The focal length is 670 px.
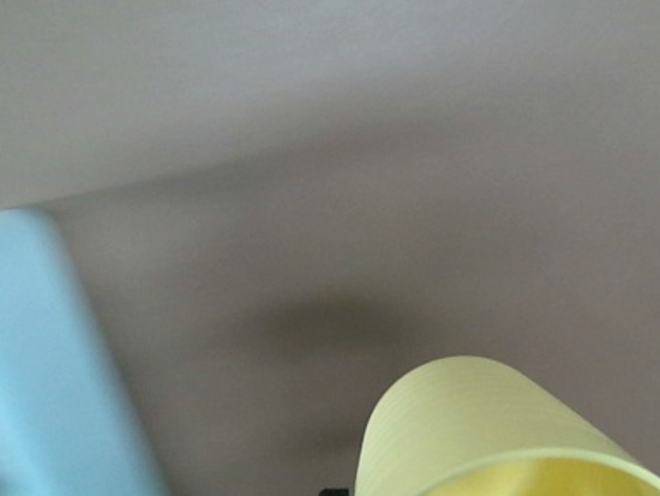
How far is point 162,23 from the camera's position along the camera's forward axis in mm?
287

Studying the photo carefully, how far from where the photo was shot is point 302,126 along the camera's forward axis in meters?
0.297

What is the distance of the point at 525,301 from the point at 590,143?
0.268 feet

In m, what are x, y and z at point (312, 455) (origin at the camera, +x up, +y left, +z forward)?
(-0.110, 0.009, 0.350)

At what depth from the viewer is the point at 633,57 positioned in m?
0.284

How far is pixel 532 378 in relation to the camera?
1.095 ft

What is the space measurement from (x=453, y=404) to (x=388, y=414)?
0.090 feet

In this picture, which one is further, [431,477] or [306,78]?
[306,78]

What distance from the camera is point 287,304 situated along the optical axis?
324mm

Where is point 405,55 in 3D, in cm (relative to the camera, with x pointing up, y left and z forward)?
(8.2, -3.3, 28.7)

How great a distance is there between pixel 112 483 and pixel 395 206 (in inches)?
8.05

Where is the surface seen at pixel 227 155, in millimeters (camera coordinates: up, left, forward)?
(41, 45, 303)

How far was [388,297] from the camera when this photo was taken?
12.68 inches

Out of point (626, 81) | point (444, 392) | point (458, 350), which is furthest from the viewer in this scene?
point (458, 350)

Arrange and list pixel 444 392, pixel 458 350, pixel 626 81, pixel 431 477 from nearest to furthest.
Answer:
pixel 431 477, pixel 444 392, pixel 626 81, pixel 458 350

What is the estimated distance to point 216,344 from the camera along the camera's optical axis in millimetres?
330

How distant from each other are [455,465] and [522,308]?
8.64 inches

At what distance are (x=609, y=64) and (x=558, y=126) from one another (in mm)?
34

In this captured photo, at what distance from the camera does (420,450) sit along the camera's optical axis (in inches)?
5.19

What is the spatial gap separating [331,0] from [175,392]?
0.199 metres

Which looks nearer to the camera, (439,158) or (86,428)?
(439,158)

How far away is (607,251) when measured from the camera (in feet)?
1.022

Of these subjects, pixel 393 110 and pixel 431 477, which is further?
pixel 393 110
